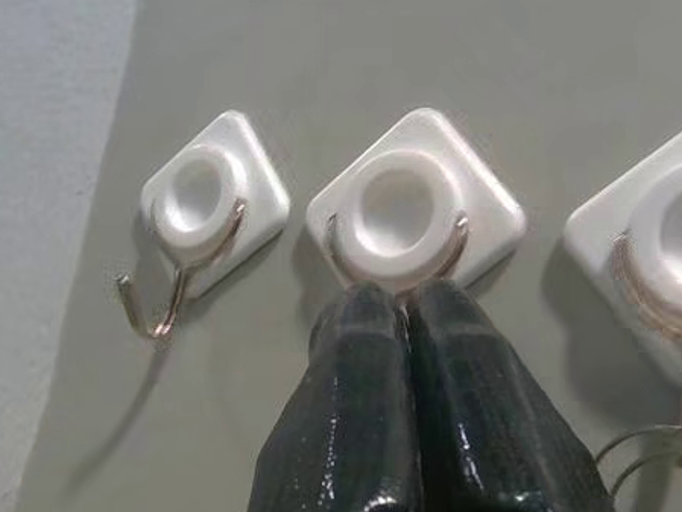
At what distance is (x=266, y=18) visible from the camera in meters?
0.189

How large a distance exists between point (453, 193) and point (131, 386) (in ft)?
0.365

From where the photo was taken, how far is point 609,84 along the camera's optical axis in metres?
0.133

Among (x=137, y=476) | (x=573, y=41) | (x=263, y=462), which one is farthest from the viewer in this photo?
(x=137, y=476)

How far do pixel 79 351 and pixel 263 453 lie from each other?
0.148m

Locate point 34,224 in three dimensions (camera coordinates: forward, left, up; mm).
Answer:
(221, 110, 11)

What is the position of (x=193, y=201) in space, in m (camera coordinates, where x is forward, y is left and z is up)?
(0.178, 0.042, 0.015)

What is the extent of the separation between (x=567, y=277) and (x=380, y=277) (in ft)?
0.130

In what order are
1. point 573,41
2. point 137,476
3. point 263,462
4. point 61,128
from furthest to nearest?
point 61,128, point 137,476, point 573,41, point 263,462

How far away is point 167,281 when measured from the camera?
0.184 metres

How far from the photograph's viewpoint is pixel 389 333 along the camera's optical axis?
0.079m

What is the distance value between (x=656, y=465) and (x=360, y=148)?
98 millimetres

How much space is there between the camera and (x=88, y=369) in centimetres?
19.2

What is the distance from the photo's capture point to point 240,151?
6.93 inches

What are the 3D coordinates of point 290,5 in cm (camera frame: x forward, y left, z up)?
(18.5, 1.5, 7.4)

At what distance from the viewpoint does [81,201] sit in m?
0.212

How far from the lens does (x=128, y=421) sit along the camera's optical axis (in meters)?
0.179

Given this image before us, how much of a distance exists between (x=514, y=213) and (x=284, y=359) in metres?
0.068

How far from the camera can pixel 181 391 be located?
0.565ft

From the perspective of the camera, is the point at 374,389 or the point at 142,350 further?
the point at 142,350

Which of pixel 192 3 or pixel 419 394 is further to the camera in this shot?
pixel 192 3

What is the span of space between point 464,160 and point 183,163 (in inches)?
3.37

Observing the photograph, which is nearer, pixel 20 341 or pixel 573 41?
pixel 573 41
